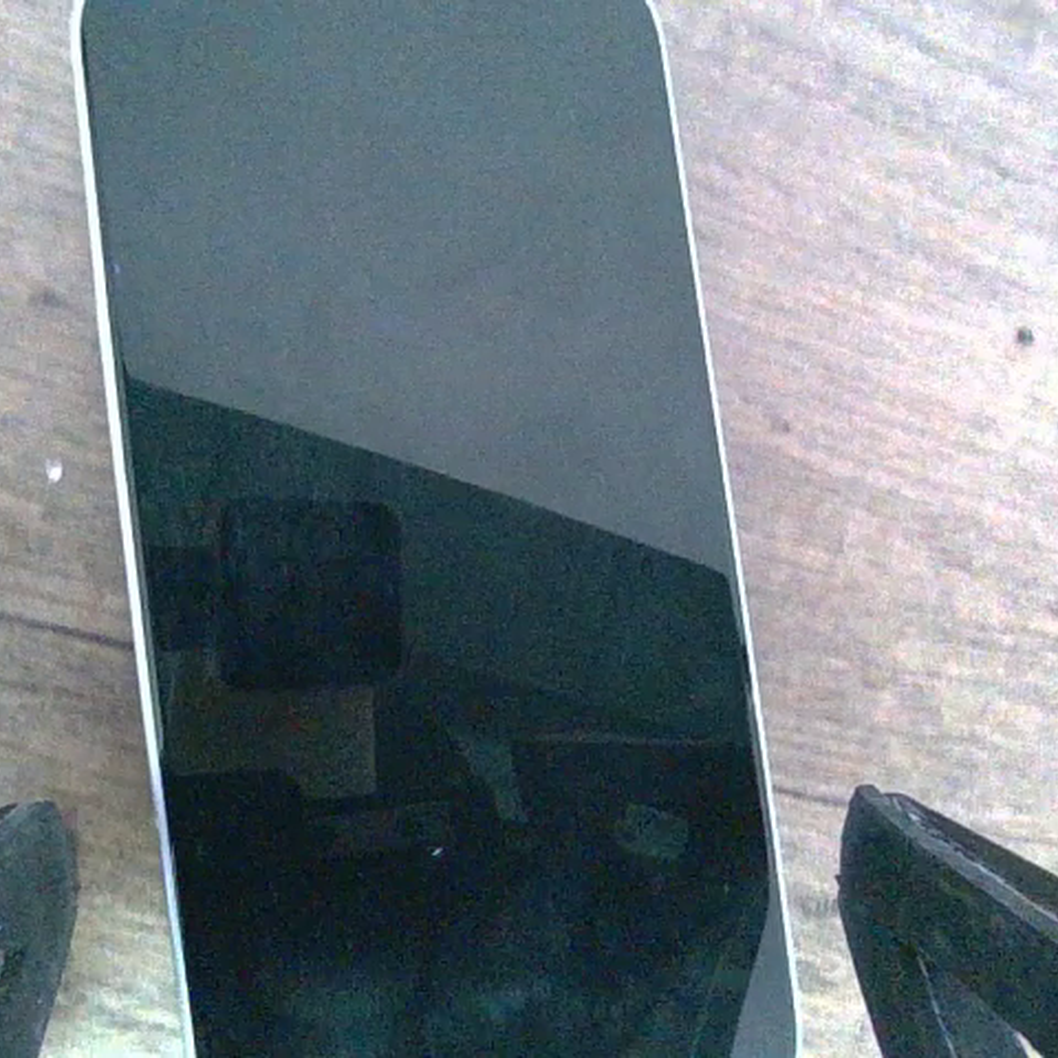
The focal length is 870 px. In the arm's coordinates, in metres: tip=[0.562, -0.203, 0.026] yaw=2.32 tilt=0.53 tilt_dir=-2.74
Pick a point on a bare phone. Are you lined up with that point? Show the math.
Bare phone: at (419, 441)
Going straight down, the gripper lands at: (452, 847)
Gap right in the image ≈ -0.002 m
Gap up in the image ≈ 0.046 m
Image right, in the arm's axes = (cos(yaw), sin(yaw)) = (cos(2.32), sin(2.32)) = (-0.681, 0.732)
Image up, in the arm's axes = (-sin(yaw), cos(yaw)) = (-0.732, -0.681)
Move = gap right × image right + gap up × image up = -0.002 × (-0.681, 0.732) + 0.046 × (-0.732, -0.681) = (-0.032, -0.033) m
Target = tip + move = (0.562, -0.203) + (-0.032, -0.033) = (0.530, -0.236) m
Length of the move = √((-0.032)² + (-0.033)²) = 0.046 m
Lined up (within 0.02 m)? 0.046 ≥ 0.02, so no
